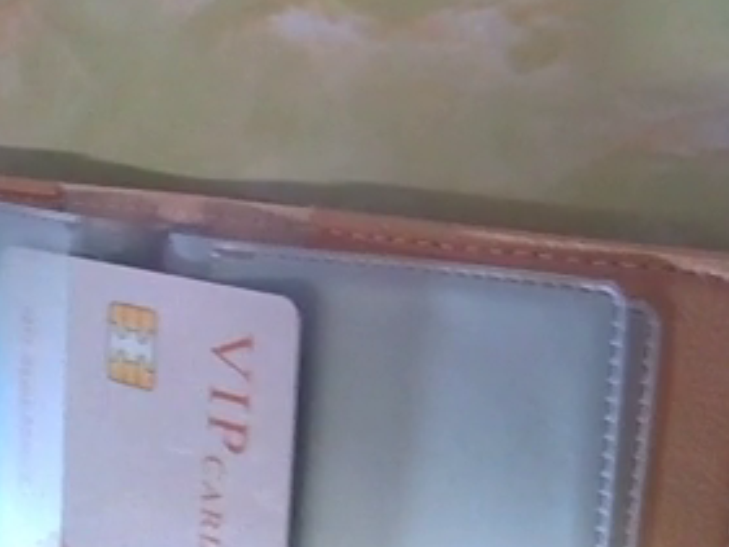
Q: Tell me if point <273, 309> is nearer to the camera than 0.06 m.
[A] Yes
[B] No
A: B
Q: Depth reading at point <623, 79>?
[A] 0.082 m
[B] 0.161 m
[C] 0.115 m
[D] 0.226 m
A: C
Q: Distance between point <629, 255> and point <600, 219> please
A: 0.005 m
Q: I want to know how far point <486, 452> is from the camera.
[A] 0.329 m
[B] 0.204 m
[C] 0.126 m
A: C
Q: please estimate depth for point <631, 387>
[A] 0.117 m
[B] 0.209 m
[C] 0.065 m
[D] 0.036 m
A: A
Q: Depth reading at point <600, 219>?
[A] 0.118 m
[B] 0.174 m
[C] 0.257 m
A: A
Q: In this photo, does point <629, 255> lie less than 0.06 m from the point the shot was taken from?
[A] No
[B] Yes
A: A
